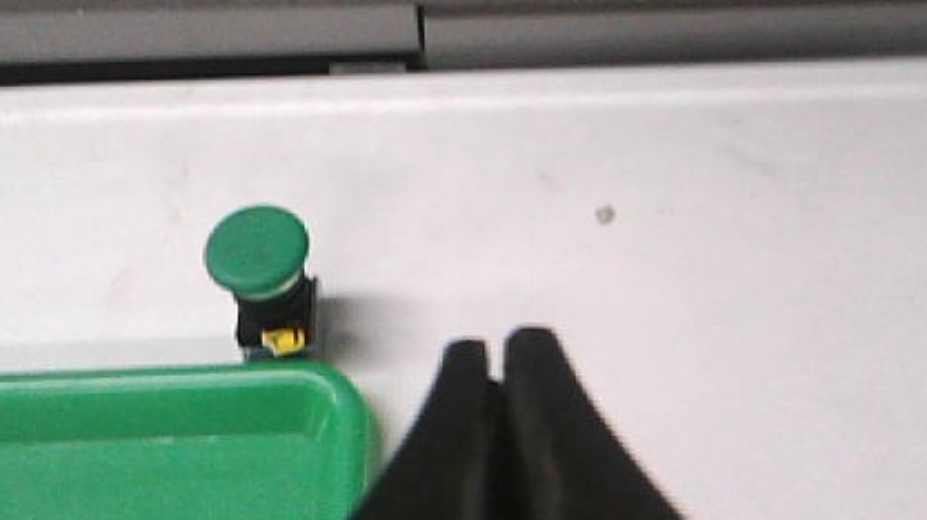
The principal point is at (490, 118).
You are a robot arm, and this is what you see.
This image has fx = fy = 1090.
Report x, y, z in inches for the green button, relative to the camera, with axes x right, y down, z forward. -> [-3.4, 1.9, 16.0]
